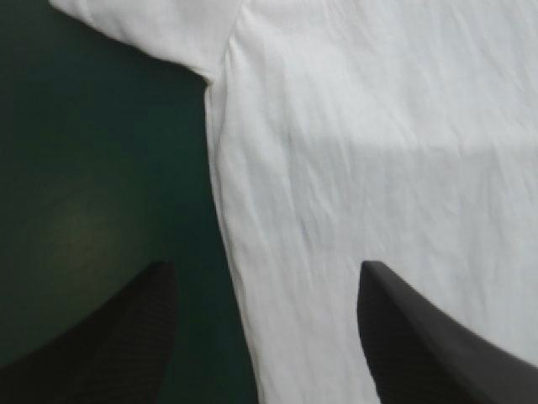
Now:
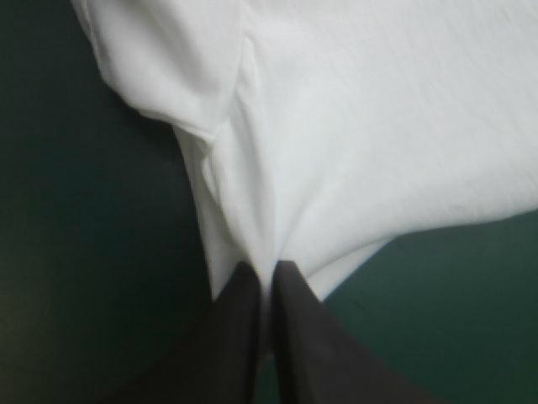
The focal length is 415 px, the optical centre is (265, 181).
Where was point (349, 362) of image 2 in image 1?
on the gripper
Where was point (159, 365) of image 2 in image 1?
on the gripper
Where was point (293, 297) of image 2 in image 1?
on the gripper
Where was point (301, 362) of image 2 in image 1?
on the gripper
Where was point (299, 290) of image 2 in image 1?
on the gripper
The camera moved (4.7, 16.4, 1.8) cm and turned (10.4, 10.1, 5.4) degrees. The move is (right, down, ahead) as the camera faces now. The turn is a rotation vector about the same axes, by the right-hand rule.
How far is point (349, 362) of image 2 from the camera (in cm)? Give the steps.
Same point in image 1: it moves with the camera, so can't triangulate
Depth ~ 7.0 cm
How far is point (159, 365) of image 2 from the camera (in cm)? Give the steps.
Same point in image 1: it moves with the camera, so can't triangulate
Depth ~ 6.9 cm
